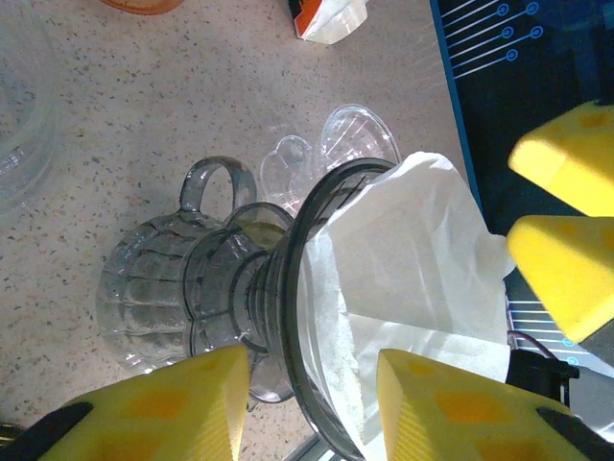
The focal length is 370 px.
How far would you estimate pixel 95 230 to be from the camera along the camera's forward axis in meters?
0.224

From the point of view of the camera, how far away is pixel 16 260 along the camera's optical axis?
7.69 inches

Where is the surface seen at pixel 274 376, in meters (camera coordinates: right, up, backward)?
(-0.015, -0.069, -0.175)

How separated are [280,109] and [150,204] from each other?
157mm

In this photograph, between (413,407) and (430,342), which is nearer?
(413,407)

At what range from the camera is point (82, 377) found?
21.0cm

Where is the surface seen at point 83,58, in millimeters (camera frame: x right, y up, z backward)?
(-139, 107, -230)

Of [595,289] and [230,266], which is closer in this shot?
[595,289]

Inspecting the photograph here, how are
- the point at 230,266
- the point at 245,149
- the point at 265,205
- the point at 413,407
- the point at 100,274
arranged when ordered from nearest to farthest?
1. the point at 413,407
2. the point at 230,266
3. the point at 265,205
4. the point at 100,274
5. the point at 245,149

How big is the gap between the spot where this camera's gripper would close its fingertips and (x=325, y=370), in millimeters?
9

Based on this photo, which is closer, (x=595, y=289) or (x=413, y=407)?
(x=413, y=407)

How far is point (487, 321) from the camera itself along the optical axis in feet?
0.495

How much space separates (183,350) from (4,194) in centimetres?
13.0

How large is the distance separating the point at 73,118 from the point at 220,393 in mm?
220

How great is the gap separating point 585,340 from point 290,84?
1.032ft

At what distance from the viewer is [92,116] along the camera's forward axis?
0.754 feet

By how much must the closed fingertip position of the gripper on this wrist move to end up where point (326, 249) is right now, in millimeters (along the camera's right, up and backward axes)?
(4, 29, -10)

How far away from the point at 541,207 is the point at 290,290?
2.172ft

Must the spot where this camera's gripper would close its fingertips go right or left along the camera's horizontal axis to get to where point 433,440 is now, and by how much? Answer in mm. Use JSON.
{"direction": "right", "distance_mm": 17}

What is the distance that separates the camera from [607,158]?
14.7 centimetres

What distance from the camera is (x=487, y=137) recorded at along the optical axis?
0.658 meters

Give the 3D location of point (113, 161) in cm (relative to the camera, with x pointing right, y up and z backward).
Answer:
(-12.3, 4.3, -23.6)

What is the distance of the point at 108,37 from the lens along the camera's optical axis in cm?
24.3

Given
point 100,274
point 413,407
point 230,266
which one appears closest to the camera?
point 413,407

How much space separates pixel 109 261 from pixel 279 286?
0.165 meters

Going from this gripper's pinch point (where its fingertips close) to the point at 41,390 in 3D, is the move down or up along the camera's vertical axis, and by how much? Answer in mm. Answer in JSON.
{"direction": "down", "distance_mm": 51}

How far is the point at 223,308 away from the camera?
6.35 inches
